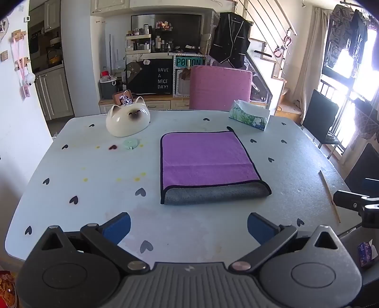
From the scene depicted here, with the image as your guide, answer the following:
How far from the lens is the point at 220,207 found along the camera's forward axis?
1.393 feet

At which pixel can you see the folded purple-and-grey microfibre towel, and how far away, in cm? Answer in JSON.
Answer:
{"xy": [208, 166], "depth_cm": 52.5}

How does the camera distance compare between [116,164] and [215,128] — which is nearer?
[116,164]

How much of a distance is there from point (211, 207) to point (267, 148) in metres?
0.365

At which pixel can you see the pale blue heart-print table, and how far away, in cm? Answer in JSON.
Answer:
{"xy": [95, 189], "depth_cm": 43.4}

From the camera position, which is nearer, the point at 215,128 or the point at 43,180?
the point at 43,180

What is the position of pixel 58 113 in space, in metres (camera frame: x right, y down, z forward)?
(-1.962, -0.891, 2.004)

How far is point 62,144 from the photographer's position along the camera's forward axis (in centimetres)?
56.9

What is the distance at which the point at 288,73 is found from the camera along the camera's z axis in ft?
7.656

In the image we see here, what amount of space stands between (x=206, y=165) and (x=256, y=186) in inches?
6.22

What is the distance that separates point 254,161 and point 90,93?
7.447 feet

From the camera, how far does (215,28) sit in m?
1.498

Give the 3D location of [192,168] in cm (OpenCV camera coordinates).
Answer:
(1.0, -1.0, 51.1)

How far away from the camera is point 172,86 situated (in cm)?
208.0

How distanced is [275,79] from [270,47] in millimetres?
492

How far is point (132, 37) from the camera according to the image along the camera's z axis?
62.18 inches

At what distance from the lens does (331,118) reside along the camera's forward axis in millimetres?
1232

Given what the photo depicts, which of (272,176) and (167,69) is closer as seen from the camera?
(272,176)

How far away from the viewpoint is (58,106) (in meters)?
1.940
